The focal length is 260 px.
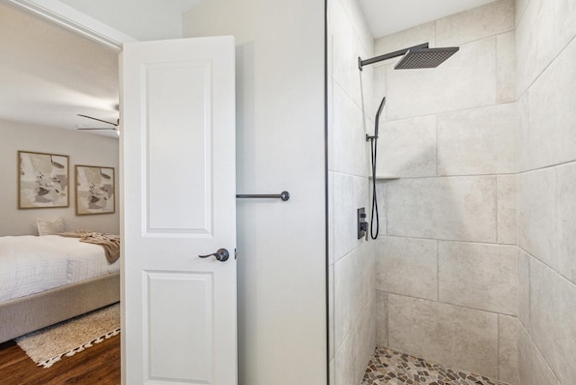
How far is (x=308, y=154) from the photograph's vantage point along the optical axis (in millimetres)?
1266

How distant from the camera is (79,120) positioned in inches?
175

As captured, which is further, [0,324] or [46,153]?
[46,153]

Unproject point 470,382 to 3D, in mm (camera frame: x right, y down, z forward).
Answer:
(1128, 1176, 1589)

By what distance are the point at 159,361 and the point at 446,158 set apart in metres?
2.13

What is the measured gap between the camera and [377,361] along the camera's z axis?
1797mm

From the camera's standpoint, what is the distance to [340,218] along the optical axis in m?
1.35

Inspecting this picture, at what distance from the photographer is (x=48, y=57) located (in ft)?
7.87

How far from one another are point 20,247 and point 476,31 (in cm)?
448

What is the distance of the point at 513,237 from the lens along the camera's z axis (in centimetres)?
157

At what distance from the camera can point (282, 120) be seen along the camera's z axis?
4.37ft

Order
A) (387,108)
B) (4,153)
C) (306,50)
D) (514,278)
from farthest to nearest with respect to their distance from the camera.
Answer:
(4,153) > (387,108) > (514,278) > (306,50)

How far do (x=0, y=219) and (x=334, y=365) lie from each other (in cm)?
575

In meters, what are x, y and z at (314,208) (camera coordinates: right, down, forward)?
(0.13, 0.08, 1.26)

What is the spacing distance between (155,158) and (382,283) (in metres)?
1.77

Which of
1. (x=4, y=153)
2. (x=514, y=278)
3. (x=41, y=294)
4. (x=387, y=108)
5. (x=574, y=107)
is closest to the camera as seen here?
(x=574, y=107)

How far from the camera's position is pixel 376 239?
1.98 m

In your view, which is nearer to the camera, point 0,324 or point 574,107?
point 574,107

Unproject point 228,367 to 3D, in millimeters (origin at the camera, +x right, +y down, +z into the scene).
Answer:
(-309, 908, 1337)

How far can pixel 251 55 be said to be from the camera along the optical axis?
4.68 feet

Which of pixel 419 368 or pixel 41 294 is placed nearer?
pixel 419 368

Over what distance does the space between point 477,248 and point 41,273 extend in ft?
12.3

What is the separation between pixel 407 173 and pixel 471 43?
0.90 m
